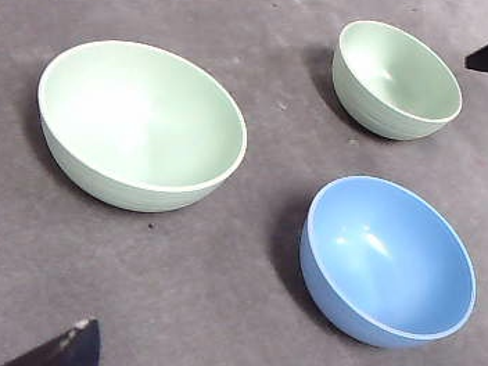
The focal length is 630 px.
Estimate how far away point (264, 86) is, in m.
0.593
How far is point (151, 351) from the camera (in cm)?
38.2
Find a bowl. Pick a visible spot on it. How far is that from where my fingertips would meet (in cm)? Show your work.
Where the fingertips would meet: pixel (313, 340), depth ≈ 13.3 cm
Bowl: pixel (142, 128), depth ≈ 47.2 cm
Forward = object depth − fingertip depth = 47.2 − 13.3 = 33.9 cm
Right of the fingertips ≈ -12.9 cm
Down from the fingertips ≈ -9.1 cm
Total distance = √(forward² + right² + down²) = √(33.9² + (-12.9)² + (-9.1)²) = 37.4 cm
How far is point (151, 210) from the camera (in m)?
0.414
